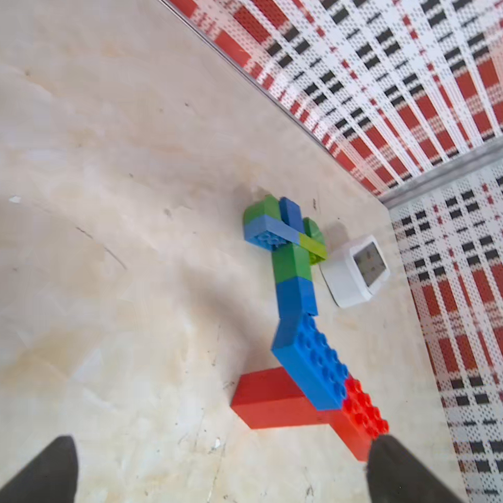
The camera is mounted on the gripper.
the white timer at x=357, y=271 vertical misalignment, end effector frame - down: 5.7 inches
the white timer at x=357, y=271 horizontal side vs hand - right
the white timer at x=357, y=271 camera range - 18.9 inches
